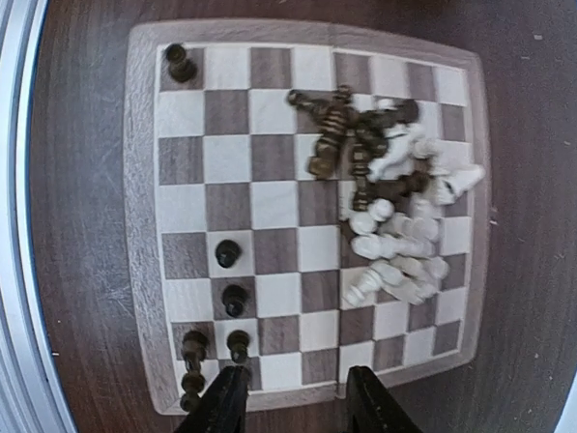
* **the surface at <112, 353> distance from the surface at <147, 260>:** 98 mm
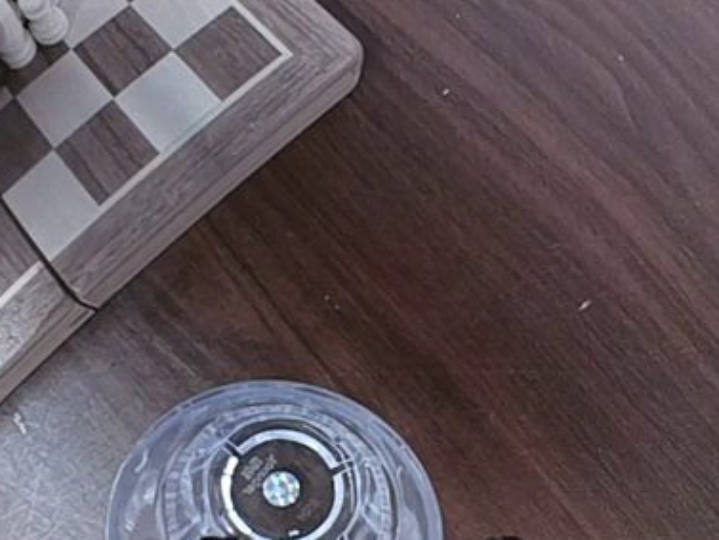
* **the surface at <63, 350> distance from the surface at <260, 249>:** 88 mm
